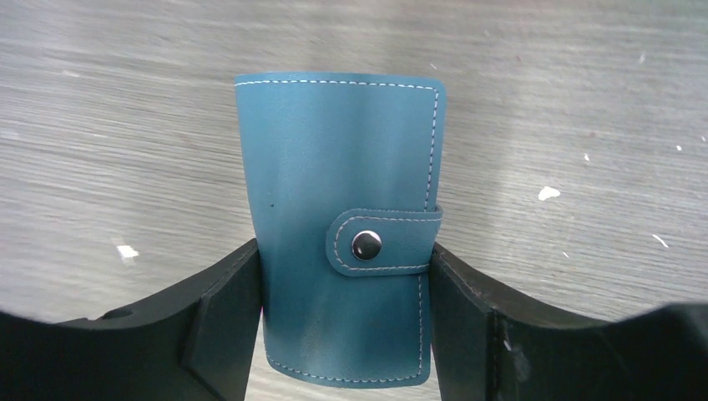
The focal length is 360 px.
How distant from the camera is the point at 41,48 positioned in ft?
0.801

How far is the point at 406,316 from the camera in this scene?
123mm

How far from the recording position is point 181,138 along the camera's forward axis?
23.6 cm

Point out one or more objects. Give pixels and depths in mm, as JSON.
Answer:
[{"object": "closed card holder", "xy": [334, 159], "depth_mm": 114}]

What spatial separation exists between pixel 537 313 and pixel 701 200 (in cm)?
19.3

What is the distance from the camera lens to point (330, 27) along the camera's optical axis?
211mm

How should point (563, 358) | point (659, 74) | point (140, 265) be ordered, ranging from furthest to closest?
point (140, 265)
point (659, 74)
point (563, 358)

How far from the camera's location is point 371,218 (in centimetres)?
11.5

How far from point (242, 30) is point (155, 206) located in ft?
0.427

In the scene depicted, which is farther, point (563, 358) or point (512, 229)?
point (512, 229)

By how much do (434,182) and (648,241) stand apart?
0.527ft

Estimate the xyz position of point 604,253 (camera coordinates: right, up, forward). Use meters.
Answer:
(0.145, -0.028, 0.204)

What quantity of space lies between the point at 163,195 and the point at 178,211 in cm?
1.5

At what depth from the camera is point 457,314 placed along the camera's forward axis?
0.324 feet

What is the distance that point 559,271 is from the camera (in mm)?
209

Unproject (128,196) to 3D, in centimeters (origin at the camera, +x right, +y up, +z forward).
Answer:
(-15.4, 0.6, 24.9)

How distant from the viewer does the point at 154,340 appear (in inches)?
2.48

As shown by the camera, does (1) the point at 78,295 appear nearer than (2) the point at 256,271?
No
